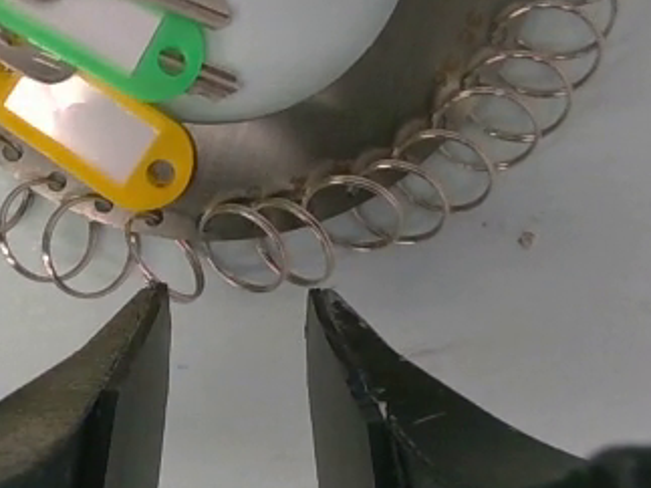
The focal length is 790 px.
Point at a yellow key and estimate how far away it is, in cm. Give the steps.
Location: (115, 142)
Edges: (61, 168), (110, 89)
Size in pixels = sqrt((110 - 61)^2 + (168 - 89)^2) = 93 px
Real size: about 2.0 cm
Distance = focal length * real size / size in pixels = 790 * 2.0 / 93 = 17.0 cm
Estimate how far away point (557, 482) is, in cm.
4.0
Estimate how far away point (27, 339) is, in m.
0.187
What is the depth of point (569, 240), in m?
0.186
